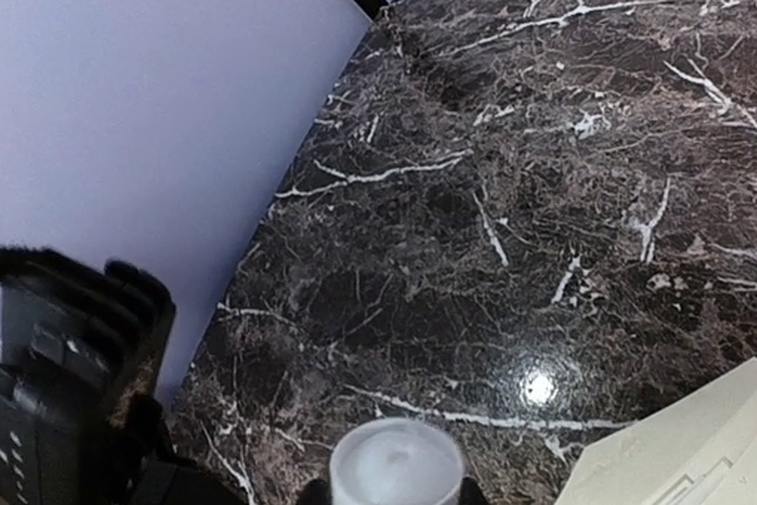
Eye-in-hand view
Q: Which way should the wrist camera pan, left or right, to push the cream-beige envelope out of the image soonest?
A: Left.
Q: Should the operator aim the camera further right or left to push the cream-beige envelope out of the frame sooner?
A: Left.
